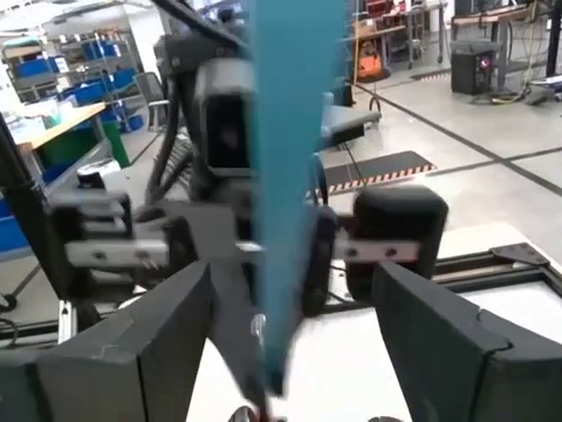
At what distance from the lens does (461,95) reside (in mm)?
4826

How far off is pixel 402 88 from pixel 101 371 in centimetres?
587.3

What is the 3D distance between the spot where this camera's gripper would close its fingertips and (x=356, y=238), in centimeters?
8.7

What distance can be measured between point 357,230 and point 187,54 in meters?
0.141

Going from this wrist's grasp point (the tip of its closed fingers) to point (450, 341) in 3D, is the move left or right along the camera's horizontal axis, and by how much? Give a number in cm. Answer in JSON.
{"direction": "right", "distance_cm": 2.9}

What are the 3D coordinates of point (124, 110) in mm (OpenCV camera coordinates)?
(-1997, -1275, 4690)

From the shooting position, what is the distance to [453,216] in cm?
238.0

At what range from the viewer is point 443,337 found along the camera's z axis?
7.5 cm

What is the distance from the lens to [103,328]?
0.063 meters

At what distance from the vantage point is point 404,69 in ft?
18.894

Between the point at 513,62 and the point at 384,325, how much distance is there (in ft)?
17.271

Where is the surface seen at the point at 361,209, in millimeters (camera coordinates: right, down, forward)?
(39, -1, 190)

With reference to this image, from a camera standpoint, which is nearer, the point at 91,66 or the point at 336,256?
the point at 336,256

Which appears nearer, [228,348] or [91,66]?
[228,348]

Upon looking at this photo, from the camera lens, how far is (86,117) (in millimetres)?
2441

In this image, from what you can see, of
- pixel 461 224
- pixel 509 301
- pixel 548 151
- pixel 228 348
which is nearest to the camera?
pixel 228 348

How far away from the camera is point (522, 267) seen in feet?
1.987

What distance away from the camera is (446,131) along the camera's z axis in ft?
12.417

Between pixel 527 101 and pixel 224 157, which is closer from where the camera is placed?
pixel 224 157

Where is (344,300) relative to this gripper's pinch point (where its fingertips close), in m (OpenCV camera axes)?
(0.099, 0.126, 0.510)

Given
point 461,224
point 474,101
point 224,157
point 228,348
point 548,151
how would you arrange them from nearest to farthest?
point 228,348 < point 224,157 < point 461,224 < point 548,151 < point 474,101

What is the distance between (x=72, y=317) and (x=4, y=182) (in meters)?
0.232

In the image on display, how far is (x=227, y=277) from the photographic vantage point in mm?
157

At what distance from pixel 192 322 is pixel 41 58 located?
5343mm

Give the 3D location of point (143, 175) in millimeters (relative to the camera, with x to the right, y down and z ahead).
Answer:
(-476, -123, 1277)

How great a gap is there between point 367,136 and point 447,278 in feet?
11.893

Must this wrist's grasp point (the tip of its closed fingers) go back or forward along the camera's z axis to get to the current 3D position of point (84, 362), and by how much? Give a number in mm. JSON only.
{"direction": "back", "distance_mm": 69}
